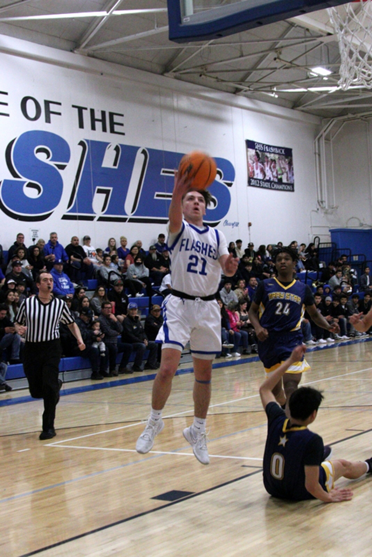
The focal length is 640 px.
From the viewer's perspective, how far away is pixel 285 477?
4074 millimetres

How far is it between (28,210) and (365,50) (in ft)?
28.6

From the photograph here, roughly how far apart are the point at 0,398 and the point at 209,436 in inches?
196

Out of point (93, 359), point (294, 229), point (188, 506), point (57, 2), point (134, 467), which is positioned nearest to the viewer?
point (188, 506)

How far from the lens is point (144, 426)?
741 centimetres

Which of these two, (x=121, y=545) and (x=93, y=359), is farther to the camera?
(x=93, y=359)

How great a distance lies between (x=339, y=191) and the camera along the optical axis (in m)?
27.0

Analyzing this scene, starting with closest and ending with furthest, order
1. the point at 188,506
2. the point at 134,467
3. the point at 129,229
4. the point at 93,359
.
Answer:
the point at 188,506 < the point at 134,467 < the point at 93,359 < the point at 129,229

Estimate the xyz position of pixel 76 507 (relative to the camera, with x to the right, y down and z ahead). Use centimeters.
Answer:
(-74, 155, 432)

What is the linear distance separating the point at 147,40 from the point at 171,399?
12121mm

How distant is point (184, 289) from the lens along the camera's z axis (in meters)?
4.73

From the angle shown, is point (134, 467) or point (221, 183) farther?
point (221, 183)

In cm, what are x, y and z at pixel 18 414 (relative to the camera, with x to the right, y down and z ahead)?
(-230, 187, 878)

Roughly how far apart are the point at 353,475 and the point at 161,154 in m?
16.0

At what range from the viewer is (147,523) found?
12.7 ft

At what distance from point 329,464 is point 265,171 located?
19.7 meters

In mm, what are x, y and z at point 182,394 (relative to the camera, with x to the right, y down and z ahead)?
(-57, 1800, 9914)

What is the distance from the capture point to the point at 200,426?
481 centimetres

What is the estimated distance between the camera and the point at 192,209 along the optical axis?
15.8ft

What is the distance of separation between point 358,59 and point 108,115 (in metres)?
6.86

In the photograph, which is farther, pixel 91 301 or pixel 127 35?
pixel 127 35

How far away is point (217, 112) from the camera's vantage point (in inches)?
846

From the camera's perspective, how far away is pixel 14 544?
11.9 ft
